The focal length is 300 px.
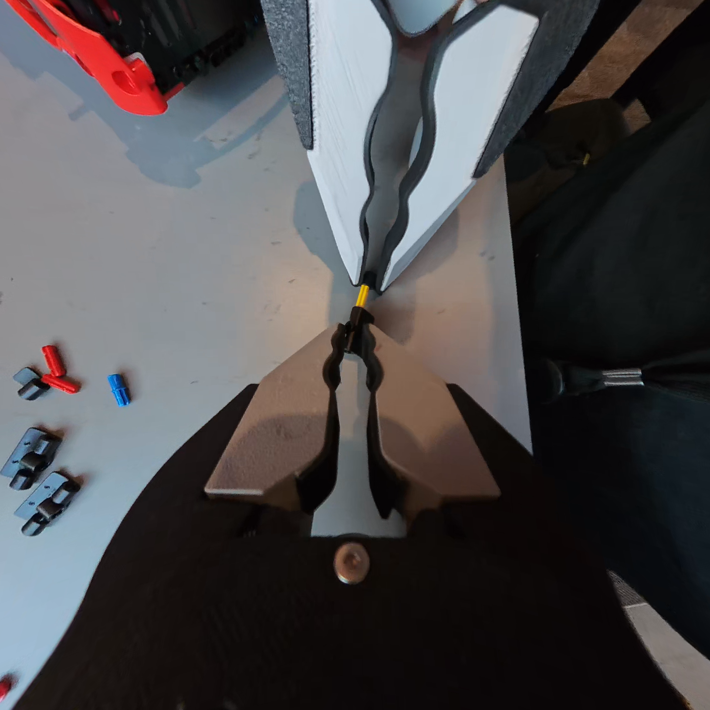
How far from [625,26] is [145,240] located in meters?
1.69

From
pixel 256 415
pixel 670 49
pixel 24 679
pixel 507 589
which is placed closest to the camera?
pixel 507 589

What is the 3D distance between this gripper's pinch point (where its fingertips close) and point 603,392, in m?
0.14

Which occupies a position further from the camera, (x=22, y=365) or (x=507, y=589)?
(x=22, y=365)

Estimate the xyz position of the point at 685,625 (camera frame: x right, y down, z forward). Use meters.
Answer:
(0.167, 0.136, 0.150)

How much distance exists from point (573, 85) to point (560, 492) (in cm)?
136.8

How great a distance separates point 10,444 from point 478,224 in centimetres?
26.6

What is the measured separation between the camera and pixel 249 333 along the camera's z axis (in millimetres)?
157

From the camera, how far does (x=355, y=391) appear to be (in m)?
0.16

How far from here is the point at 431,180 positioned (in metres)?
0.11

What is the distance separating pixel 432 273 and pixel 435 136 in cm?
7.6

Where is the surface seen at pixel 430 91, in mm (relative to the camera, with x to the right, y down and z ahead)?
(24, -83, 94)

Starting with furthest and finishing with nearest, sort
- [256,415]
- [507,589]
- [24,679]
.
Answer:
1. [24,679]
2. [256,415]
3. [507,589]

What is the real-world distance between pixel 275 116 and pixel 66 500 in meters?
0.22

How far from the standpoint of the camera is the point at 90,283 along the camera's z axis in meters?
0.15

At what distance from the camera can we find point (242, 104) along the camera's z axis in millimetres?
166

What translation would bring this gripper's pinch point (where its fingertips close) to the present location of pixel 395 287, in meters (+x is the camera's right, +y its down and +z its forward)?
(0.023, -0.023, 0.016)

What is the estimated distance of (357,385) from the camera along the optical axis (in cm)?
16.1

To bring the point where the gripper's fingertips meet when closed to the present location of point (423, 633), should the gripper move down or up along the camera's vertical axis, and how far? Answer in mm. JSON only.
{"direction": "down", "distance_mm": 55}

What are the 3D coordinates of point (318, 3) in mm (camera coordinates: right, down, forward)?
(-10, -96, 82)

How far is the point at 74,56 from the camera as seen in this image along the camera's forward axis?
0.12 meters

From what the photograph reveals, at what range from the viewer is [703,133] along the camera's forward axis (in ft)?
0.47

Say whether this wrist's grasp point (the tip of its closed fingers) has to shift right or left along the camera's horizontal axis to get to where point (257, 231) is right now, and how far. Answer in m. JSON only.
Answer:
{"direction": "left", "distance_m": 0.053}

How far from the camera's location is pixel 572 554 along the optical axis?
0.05 meters

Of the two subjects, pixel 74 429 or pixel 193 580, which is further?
pixel 74 429

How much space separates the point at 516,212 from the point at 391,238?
0.626 feet
